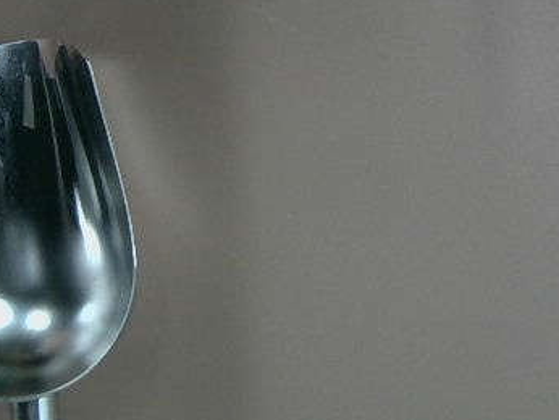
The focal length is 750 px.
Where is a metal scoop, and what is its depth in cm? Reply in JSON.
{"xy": [16, 236], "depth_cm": 30.4}
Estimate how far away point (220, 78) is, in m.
0.33
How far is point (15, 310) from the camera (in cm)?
30.2
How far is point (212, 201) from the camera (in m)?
0.33
